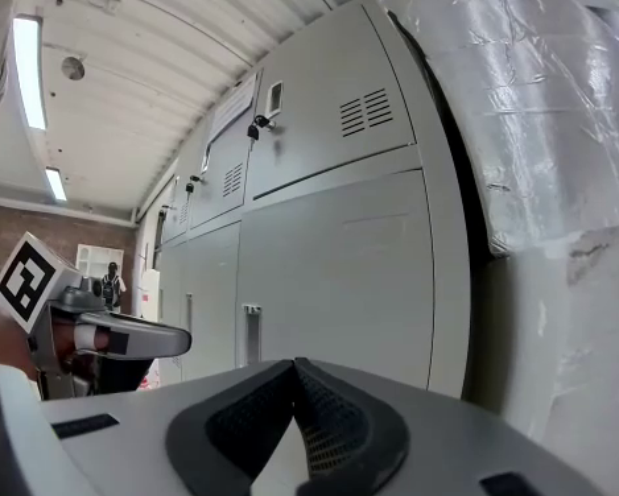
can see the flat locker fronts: yep
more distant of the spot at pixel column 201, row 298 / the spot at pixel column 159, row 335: spot at pixel column 201, row 298
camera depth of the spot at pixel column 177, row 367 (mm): 465
